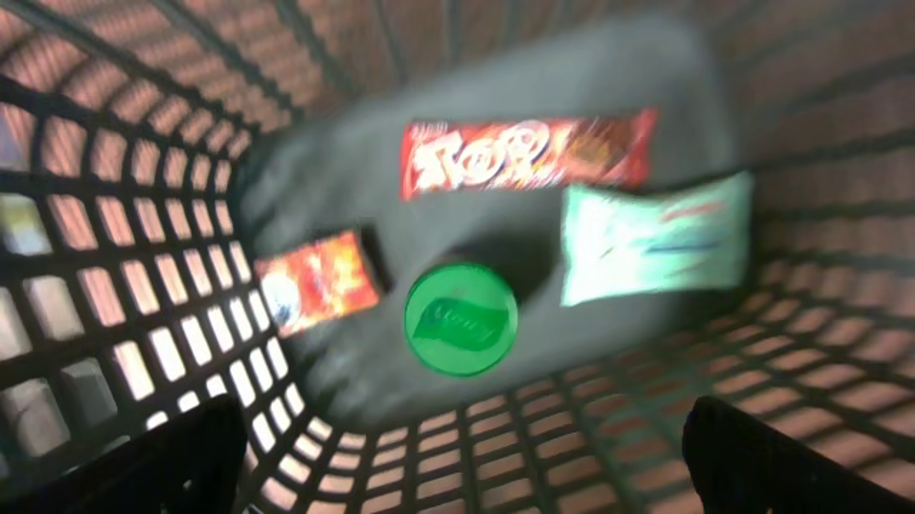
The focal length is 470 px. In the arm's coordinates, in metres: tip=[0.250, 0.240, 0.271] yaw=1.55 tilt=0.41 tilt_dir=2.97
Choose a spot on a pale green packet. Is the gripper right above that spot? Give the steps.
Pale green packet: at (665, 242)
Going straight down, the gripper lands at: (439, 302)
Gap right in the image ≈ 0.156 m
Gap up in the image ≈ 0.035 m
Image right, in the arm's axes = (cos(yaw), sin(yaw)) = (cos(1.55), sin(1.55)) = (0.021, 1.000)
Image up, in the arm's axes = (-sin(yaw), cos(yaw)) = (-1.000, 0.021)
Move = gap right * image right + gap up * image up = 0.156 * (0.021, 1.000) + 0.035 * (-1.000, 0.021) = (-0.032, 0.157) m
Target = tip + move = (0.250, 0.240) + (-0.032, 0.157) = (0.218, 0.397) m
Distance to move = sqrt((-0.032)^2 + 0.157^2) = 0.160 m
Lined up (within 0.02 m)? 0.160 >= 0.02, so no
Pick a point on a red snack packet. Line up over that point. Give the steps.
Red snack packet: at (532, 154)
Going straight down, the gripper lands at: (439, 302)
Gap right in the image ≈ 0.064 m
Gap up in the image ≈ 0.093 m
Image right, in the arm's axes = (cos(yaw), sin(yaw)) = (cos(1.55), sin(1.55)) = (0.021, 1.000)
Image up, in the arm's axes = (-sin(yaw), cos(yaw)) = (-1.000, 0.021)
Move = gap right * image right + gap up * image up = 0.064 * (0.021, 1.000) + 0.093 * (-1.000, 0.021) = (-0.092, 0.066) m
Target = tip + move = (0.250, 0.240) + (-0.092, 0.066) = (0.158, 0.306) m
Distance to move = sqrt((-0.092)^2 + 0.066^2) = 0.113 m
Already lined up (within 0.02 m)? 0.113 >= 0.02, so no
